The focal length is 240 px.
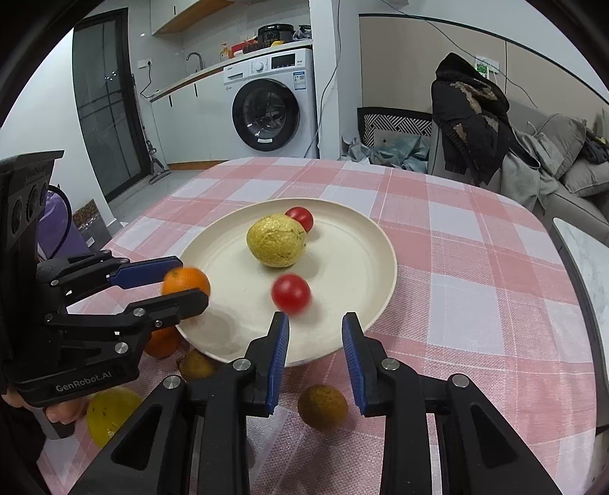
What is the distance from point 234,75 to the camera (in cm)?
117.3

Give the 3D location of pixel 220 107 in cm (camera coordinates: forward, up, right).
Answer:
(149.6, 108.6, -65.1)

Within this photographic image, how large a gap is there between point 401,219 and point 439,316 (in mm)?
140

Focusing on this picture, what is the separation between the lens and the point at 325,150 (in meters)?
1.327

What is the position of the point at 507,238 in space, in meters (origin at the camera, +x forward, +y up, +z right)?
(0.225, 0.018, 0.268)

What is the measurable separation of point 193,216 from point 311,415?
0.312m

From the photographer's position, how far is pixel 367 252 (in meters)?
0.211

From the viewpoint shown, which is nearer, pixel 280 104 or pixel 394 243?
pixel 394 243

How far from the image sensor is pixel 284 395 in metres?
0.128

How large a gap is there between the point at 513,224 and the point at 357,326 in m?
0.334

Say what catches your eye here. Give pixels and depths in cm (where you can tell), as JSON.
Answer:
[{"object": "washer", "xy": [271, 109], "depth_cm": 144.9}, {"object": "yellow fruit", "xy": [112, 414]}, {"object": "cherry tomato", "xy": [291, 293], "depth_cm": 15.7}, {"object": "small brown fruit", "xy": [322, 407], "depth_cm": 10.1}]

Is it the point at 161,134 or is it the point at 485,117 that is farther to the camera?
the point at 161,134

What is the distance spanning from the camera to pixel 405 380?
61mm

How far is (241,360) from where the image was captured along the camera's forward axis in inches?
2.95

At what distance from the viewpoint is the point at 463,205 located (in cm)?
29.0

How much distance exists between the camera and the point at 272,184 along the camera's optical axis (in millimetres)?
375

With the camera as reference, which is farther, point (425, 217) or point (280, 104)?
point (280, 104)

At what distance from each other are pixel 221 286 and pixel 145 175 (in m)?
2.632
